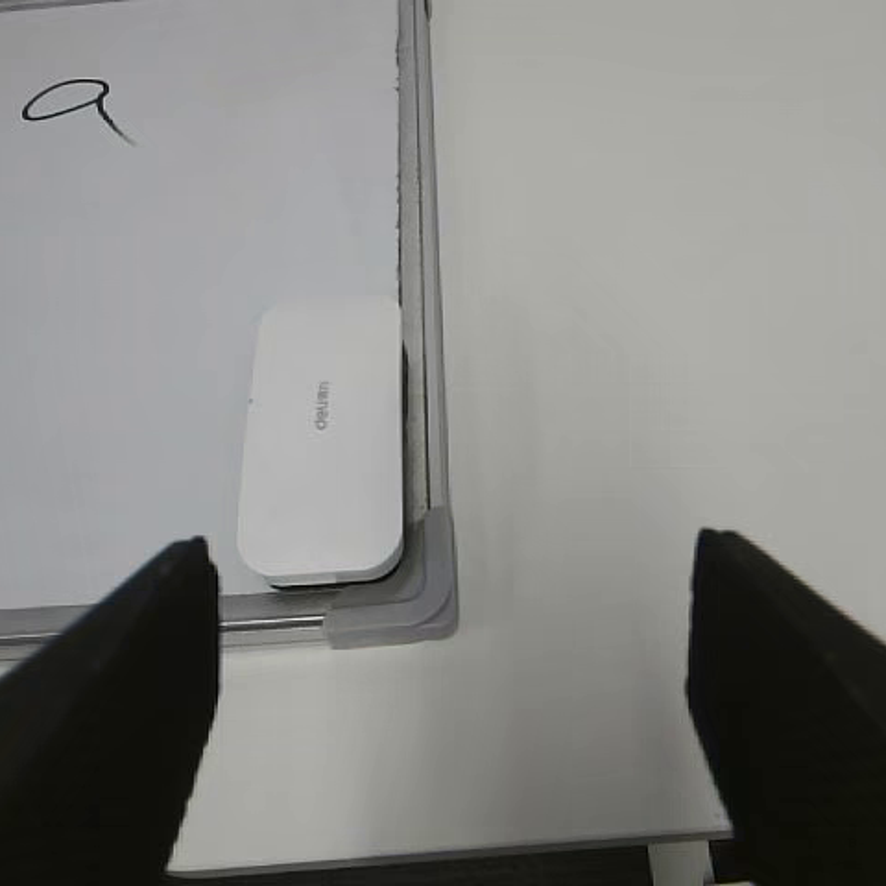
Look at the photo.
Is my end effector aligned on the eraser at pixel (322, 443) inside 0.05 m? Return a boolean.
False
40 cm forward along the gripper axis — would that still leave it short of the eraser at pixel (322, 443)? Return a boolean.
False
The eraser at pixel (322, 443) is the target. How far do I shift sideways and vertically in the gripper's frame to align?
Left 0.046 m, down 0.084 m
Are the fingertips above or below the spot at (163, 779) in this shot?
Above
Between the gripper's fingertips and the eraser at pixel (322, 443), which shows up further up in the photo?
The eraser at pixel (322, 443)
